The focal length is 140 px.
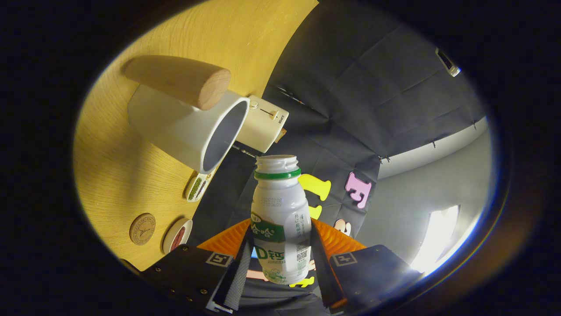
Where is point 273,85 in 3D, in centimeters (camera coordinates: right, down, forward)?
(-7.0, -61.0, 84.1)

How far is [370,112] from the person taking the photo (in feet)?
2.56

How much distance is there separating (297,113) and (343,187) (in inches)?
26.12

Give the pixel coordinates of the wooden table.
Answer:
[118,176]

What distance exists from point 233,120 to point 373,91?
0.89 metres

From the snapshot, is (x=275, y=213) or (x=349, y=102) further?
(x=349, y=102)

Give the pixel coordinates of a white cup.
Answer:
(184, 129)

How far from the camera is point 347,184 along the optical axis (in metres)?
0.95

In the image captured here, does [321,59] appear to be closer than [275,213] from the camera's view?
No

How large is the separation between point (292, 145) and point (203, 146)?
796mm

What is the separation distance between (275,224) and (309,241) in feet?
0.15

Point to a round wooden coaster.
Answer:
[142,228]

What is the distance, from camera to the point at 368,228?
4.441ft

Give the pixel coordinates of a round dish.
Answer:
[177, 235]

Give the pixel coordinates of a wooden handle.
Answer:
(179, 81)

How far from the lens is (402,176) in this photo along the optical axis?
138.5cm

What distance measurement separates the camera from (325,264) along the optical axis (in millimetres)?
65

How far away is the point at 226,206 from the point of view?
2.114 feet

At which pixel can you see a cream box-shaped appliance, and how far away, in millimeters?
(263,123), 411 millimeters

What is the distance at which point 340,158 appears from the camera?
3.173 ft

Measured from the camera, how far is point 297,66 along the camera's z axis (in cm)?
63.7

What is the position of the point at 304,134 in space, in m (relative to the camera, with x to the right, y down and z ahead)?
(0.133, -0.211, 0.898)

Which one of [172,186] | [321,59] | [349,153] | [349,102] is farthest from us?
[349,153]
